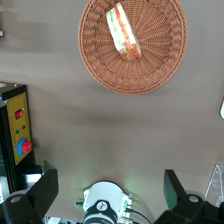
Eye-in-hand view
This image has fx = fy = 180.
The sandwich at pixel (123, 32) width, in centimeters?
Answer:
5.4 centimeters
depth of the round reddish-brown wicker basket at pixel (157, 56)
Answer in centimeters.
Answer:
53.2 centimeters
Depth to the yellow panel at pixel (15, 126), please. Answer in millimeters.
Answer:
581 millimeters
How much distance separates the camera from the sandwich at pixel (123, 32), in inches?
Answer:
17.9 inches
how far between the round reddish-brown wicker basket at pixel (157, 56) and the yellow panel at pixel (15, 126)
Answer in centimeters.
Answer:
50.0 centimeters
